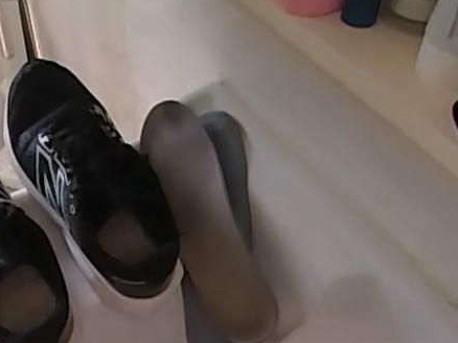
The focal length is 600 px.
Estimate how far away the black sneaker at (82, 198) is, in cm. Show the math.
Edge pixels: (17, 72), (165, 292)
True size across the view ≈ 25.3 cm
Apparent size = √((165 − 17)² + (292 − 72)²) = 265 px
Distance from the camera = focal length × true size / apparent size = 600 × 25.3 / 265 = 57.3 cm
